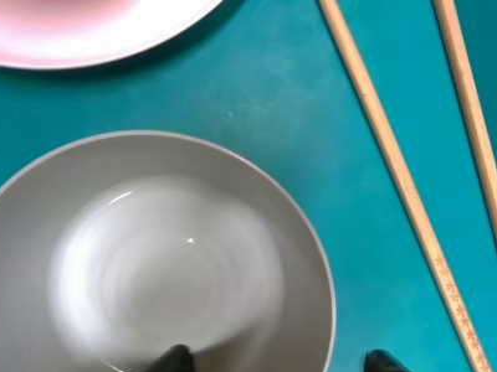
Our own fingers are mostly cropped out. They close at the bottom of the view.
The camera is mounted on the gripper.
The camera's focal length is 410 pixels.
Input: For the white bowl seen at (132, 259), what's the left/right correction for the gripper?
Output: Centering the tool tip on the white bowl seen at (132, 259) calls for a sideways translation of 2.4 inches to the left.
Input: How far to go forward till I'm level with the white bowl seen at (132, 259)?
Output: Moving straight along its axis, the tool tip reaches the level of the white bowl seen at (132, 259) after 2.9 inches.
